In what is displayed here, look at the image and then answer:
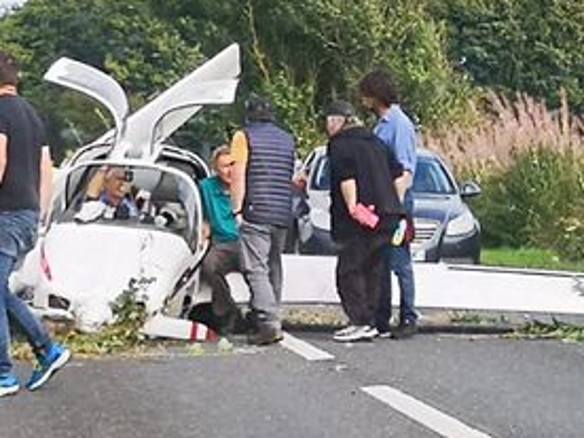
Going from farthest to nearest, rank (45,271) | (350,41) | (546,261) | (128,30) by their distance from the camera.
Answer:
(128,30) > (350,41) > (546,261) > (45,271)

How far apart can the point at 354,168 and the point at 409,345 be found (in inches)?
48.5

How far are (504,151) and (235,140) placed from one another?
13.0 metres

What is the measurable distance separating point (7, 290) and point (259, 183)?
2719 mm

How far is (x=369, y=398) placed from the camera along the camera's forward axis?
861 centimetres

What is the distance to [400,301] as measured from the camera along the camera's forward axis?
11.6 meters

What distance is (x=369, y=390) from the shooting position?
8.91 m

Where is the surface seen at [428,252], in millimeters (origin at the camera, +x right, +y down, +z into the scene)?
(1428, 355, 18222)

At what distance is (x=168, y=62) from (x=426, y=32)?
36.6ft

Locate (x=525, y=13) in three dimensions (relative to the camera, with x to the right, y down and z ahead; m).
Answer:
(9.96, -8.75, 73.88)

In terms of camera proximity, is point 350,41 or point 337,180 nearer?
point 337,180

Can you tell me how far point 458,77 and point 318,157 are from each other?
51.8ft

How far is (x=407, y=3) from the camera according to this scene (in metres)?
31.5

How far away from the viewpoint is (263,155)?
37.6ft

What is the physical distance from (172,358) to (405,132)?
2458 mm

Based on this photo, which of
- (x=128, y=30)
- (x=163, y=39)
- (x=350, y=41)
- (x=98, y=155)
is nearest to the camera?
(x=98, y=155)

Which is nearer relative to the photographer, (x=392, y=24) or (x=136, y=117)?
(x=136, y=117)

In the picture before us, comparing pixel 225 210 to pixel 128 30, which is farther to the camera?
pixel 128 30

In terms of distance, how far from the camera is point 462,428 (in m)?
7.64

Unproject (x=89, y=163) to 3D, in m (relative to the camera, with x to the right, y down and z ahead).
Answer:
(-1.43, -0.39, 12.41)

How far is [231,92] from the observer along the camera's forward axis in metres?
12.2

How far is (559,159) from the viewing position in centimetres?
2267

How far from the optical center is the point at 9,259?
352 inches
